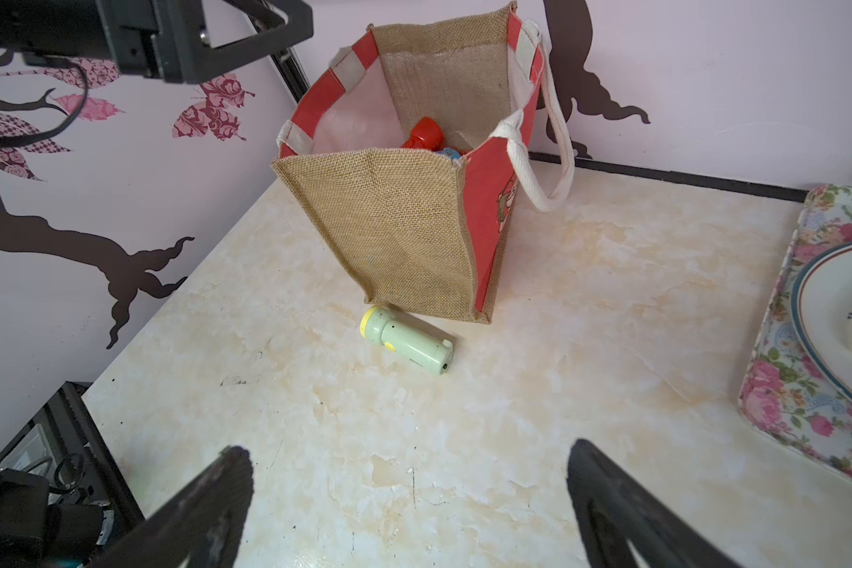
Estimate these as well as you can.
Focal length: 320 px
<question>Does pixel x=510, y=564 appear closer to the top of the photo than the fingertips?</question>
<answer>no</answer>
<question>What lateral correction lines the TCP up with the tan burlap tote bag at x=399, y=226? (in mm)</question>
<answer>left: 12 mm</answer>
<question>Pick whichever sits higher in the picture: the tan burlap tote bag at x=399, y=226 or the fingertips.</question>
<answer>the tan burlap tote bag at x=399, y=226</answer>
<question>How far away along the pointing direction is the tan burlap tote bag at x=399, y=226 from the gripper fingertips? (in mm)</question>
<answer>243 mm</answer>
